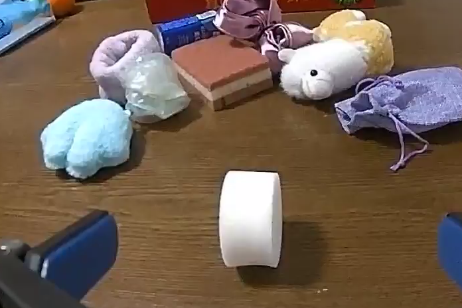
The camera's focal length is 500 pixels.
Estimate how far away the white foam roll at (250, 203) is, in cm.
30.7
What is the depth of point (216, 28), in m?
0.562
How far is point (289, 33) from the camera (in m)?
0.510
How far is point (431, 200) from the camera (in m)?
0.352
